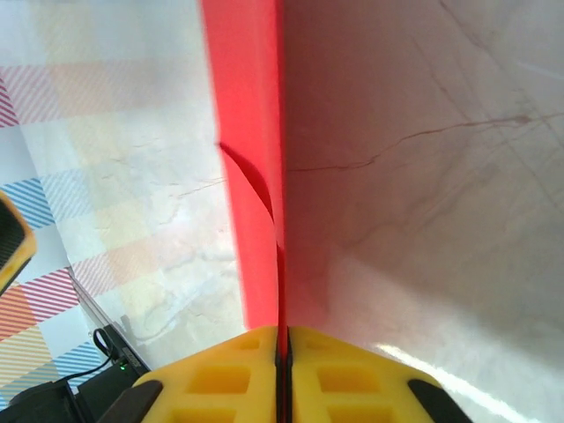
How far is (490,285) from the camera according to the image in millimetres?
83

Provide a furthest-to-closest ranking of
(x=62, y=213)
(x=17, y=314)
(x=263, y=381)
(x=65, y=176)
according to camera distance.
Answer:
1. (x=17, y=314)
2. (x=62, y=213)
3. (x=65, y=176)
4. (x=263, y=381)

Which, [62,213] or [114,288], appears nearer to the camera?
[114,288]

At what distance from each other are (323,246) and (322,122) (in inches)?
1.67

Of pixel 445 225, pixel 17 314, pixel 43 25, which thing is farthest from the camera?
pixel 17 314

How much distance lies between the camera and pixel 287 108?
0.111 meters

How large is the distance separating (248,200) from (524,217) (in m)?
0.096

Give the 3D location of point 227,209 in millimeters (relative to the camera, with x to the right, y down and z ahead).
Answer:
(-23, -2, 158)

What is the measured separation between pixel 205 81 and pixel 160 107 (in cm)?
4.5

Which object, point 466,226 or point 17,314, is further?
point 17,314

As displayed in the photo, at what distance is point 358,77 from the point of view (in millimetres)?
90

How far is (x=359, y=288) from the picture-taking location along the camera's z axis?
115mm

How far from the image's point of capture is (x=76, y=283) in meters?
0.618

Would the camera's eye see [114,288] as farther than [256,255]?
Yes

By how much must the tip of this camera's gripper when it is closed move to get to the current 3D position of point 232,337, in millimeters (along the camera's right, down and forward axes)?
(-28, 37, 109)

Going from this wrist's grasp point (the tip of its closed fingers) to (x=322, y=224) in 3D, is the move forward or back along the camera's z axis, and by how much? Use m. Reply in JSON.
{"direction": "forward", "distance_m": 0.025}

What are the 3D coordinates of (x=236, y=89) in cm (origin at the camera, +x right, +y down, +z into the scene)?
(-1.5, -4.5, 12.6)

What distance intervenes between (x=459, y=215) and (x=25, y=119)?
0.548 meters

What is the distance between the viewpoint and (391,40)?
0.265 feet

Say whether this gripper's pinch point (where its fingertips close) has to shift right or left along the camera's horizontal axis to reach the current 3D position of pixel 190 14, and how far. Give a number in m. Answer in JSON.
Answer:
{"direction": "left", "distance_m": 0.035}

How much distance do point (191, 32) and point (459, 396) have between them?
0.155 meters

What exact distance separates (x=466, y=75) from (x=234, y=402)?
0.078 metres

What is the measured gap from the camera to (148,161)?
20.6 cm

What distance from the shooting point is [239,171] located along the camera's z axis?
142 millimetres

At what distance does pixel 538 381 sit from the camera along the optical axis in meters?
0.082

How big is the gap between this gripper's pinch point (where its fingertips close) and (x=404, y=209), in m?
0.049

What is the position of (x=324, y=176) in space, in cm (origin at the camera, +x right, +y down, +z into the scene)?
(1.5, -1.1, 11.0)
